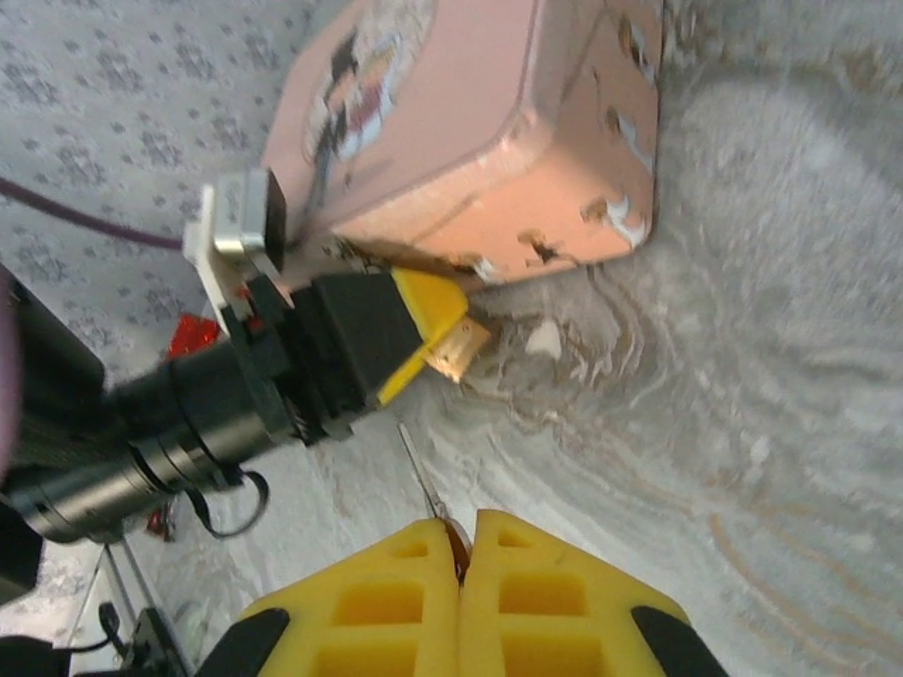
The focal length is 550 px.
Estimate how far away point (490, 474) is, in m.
0.258
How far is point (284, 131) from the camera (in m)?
0.349
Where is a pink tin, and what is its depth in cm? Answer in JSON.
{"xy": [466, 134], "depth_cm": 19.5}
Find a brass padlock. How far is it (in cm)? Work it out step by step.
Position in the image: (460, 347)
Endpoints: (440, 372), (477, 322)
Span in pixels = sqrt((477 - 440)^2 + (372 - 322)^2) = 62 px
Physical span: about 3.0 cm
Distance = focal length * physical span / span in pixels = 550 * 3.0 / 62 = 26.6 cm
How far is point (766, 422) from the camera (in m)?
0.179
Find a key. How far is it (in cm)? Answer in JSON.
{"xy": [422, 476], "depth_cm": 28.8}
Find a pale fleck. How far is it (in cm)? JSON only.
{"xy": [543, 336], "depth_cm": 25.9}
